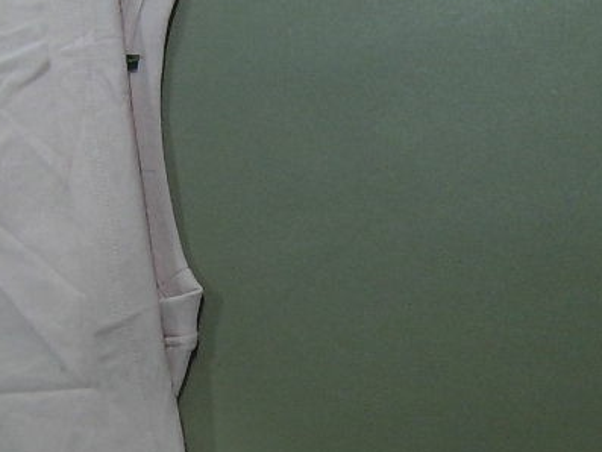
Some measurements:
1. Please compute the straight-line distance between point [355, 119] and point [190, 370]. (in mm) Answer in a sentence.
distance from point [355, 119] to point [190, 370] is roughly 126 mm
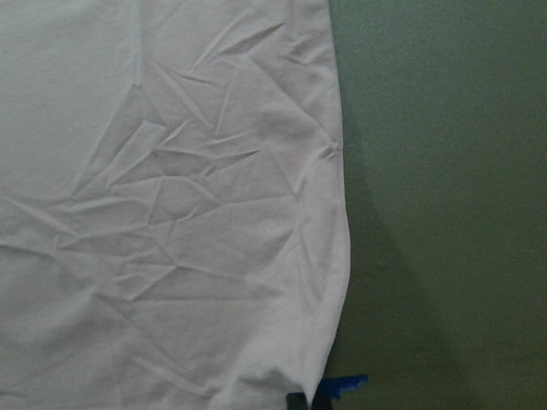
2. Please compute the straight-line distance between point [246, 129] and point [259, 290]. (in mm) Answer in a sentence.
distance from point [246, 129] to point [259, 290] is roughly 89 mm
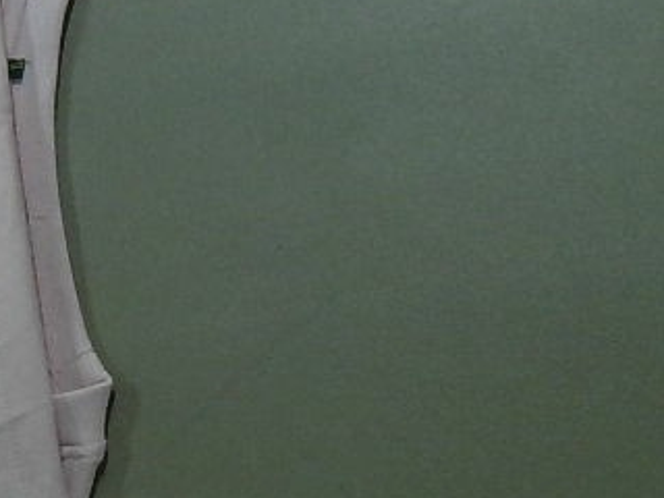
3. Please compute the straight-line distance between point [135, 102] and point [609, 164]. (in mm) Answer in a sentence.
distance from point [135, 102] to point [609, 164] is roughly 145 mm
